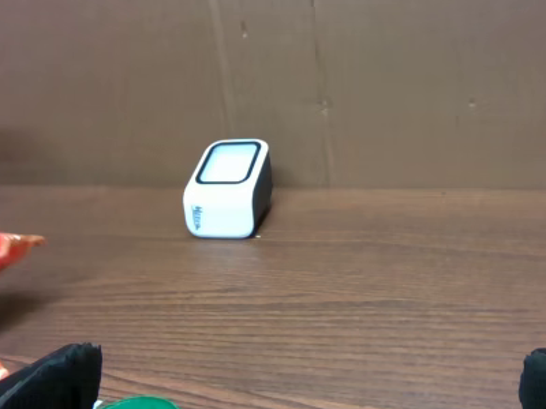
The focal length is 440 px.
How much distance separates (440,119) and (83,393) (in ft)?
1.768

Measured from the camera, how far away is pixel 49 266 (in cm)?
54.4

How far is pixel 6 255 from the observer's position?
16.65 inches

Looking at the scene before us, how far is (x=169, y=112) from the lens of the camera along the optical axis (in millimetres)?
687

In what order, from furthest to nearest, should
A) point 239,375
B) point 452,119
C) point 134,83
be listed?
point 134,83
point 452,119
point 239,375

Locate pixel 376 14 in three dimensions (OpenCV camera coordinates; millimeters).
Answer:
(125, -230, 525)

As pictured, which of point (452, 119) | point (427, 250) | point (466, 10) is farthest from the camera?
point (452, 119)

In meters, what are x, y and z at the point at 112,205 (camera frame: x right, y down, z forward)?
(-0.240, 0.001, 0.693)

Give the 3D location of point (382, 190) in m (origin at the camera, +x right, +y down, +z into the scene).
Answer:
(0.154, -0.020, 0.608)

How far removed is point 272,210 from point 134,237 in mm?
180

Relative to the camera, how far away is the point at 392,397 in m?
0.300

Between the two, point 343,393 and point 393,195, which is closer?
point 343,393

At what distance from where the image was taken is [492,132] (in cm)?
53.1

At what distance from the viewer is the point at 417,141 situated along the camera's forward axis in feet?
1.868

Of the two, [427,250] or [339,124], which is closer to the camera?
[427,250]

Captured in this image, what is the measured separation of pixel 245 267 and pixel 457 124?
319 mm

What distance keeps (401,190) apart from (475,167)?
10.0 cm

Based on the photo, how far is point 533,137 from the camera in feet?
1.692

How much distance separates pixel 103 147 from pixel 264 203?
34.8 centimetres

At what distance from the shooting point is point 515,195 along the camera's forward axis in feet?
1.756

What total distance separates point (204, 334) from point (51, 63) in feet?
1.824

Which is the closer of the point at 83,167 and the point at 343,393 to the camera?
the point at 343,393

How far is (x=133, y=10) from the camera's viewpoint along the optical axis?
25.10 inches
